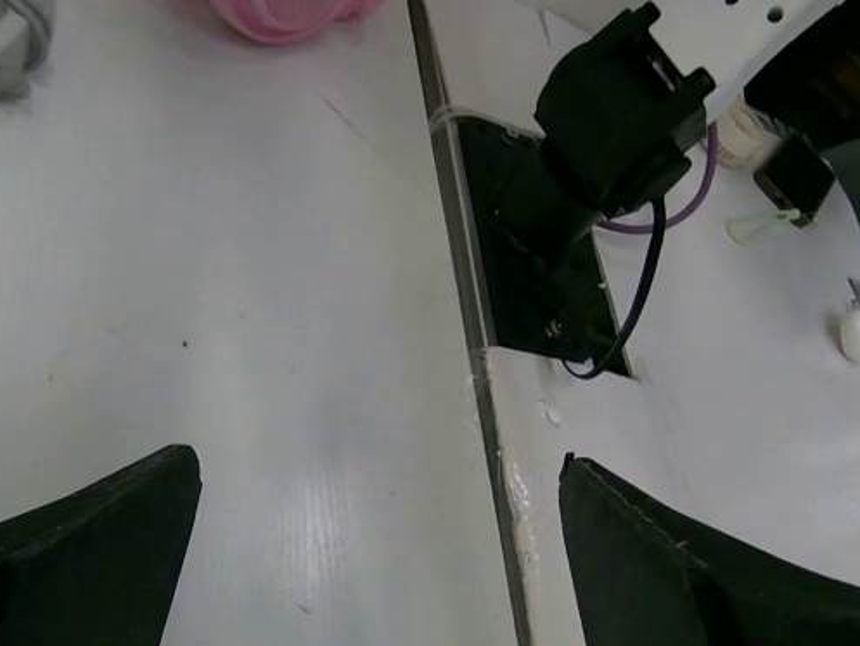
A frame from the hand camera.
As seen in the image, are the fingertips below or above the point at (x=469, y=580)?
Above.
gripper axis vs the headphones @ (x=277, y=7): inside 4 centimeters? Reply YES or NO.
NO.
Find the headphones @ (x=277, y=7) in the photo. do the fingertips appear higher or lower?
Lower.
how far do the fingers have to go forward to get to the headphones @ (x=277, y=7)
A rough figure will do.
~36 centimeters.
